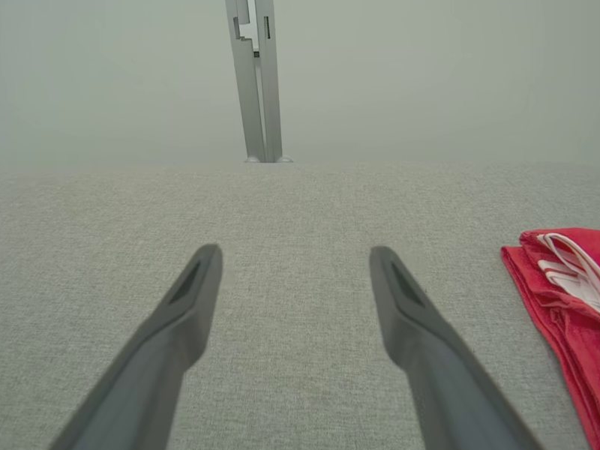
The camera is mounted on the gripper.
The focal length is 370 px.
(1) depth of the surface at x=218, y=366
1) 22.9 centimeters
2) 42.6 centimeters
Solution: 1
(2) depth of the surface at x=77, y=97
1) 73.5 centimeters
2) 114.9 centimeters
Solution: 1
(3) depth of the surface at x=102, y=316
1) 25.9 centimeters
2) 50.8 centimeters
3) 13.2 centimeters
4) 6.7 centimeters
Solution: 1
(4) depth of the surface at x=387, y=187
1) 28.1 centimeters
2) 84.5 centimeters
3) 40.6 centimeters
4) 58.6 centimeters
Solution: 3
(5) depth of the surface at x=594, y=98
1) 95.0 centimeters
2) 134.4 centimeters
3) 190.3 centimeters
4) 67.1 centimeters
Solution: 4
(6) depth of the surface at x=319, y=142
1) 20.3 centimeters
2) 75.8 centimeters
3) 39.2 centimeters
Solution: 2
